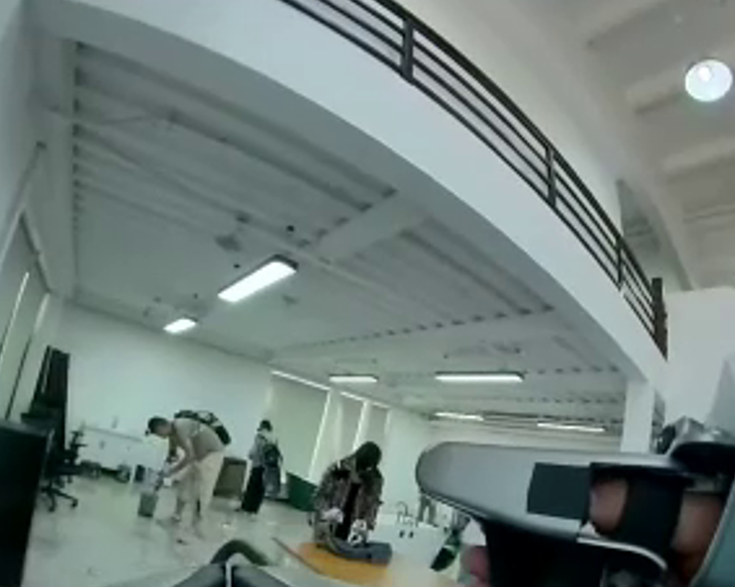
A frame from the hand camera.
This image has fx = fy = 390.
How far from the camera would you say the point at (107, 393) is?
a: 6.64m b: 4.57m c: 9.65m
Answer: b
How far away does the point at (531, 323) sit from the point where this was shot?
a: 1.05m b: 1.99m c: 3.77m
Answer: c
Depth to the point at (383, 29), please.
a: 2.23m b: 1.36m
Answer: a
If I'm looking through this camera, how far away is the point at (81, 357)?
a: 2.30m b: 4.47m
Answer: b
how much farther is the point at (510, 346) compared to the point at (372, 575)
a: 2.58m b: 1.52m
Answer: a
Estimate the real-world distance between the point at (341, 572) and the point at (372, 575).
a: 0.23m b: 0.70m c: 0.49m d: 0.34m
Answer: a
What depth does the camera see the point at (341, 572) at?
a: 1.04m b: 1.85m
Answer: b
